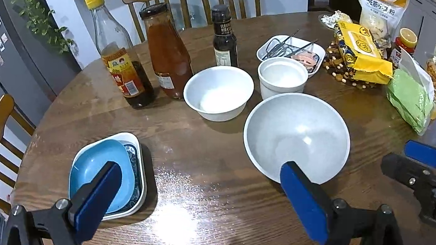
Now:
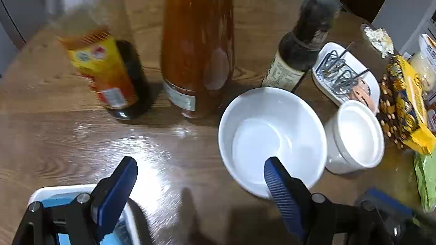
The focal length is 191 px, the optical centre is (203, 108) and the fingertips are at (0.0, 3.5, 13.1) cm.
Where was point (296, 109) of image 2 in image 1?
[232, 73]
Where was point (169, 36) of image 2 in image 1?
[152, 49]
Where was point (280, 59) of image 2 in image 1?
[215, 50]
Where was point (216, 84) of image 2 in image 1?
[181, 71]
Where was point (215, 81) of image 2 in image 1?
[179, 68]
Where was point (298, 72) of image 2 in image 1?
[226, 51]
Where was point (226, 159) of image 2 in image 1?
[192, 106]
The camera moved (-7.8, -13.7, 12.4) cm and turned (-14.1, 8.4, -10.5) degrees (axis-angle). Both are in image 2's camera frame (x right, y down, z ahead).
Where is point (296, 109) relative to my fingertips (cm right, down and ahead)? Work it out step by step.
Match in image 1: (232, 73)
Lens distortion: small
With the camera's turn undone = (232, 73) rotated by (14.1, -8.4, 10.5) degrees = (216, 26)
Shift in y = 26 - 109 = -83 px
Pixels from centre = 26 - 108 = -82 px
Depth = (focal length * move down - pixels from centre * move ahead) / shift = (191 * (-13.7) - (-82) * 12.4) / (-83) = (-2616.7 - (-1016.8)) / (-83) = -1599.9 / (-83) = 19.3 cm
Right of the camera: about 10.2 cm
Down from the camera: about 0.1 cm
From the fingertips = (right, down, depth) - fingertips = (10.2, 0.1, 19.3) - (0.0, 3.5, 13.1) = (10.2, -3.4, 6.2) cm
Would closing now pinch that exact spot? no
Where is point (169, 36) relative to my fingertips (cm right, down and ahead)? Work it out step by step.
Match in image 1: (152, 49)
Lens distortion: too large to triangulate
Depth: about 13.6 cm
Right of the camera: about -2.6 cm
Down from the camera: about -5.4 cm
From the fingertips = (right, down, depth) - fingertips = (-2.6, -5.4, 13.6) - (0.0, 3.5, 13.1) = (-2.6, -8.9, 0.5) cm
Would closing now pinch that exact spot? no
